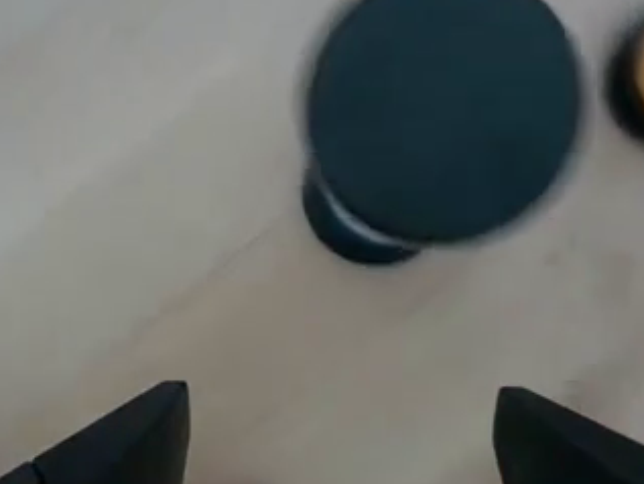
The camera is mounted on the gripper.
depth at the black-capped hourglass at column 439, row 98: 111 millimetres.
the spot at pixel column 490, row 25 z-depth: 112 millimetres.
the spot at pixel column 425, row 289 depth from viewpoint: 209 millimetres.
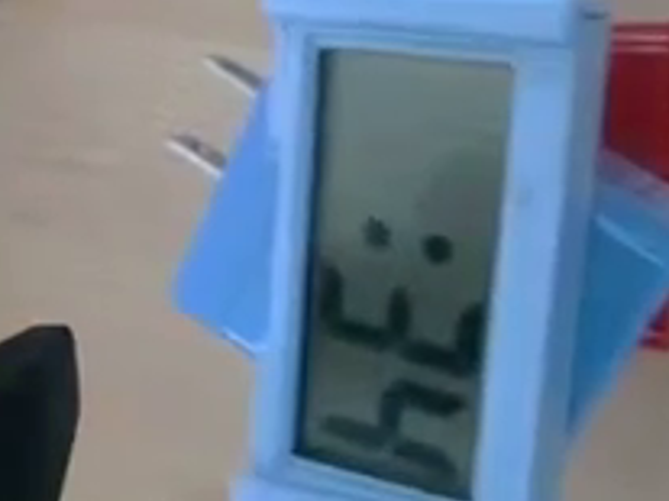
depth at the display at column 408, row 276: 113 millimetres.
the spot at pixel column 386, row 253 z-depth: 114 millimetres.
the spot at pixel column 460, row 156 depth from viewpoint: 108 millimetres.
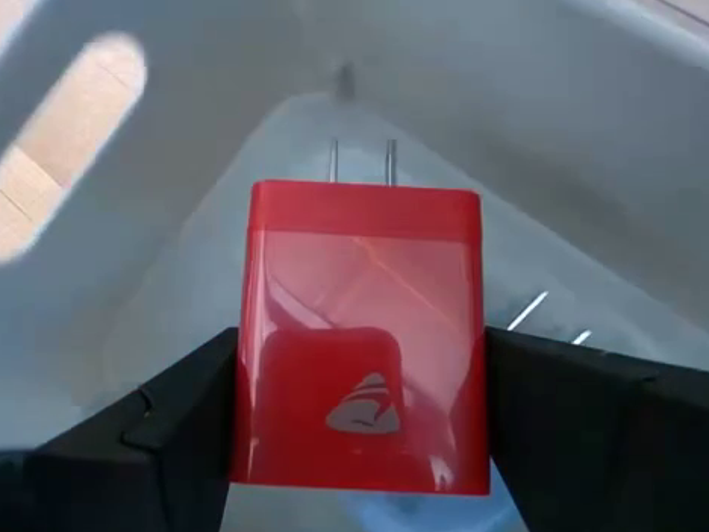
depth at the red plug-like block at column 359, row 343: 85 millimetres.
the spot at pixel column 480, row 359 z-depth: 89 millimetres.
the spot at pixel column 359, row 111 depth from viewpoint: 163 millimetres.
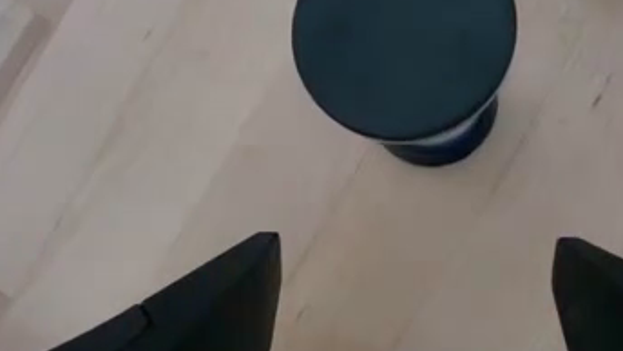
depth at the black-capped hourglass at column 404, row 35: 117 millimetres.
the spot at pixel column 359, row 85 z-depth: 120 millimetres.
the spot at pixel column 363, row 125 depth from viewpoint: 119 millimetres.
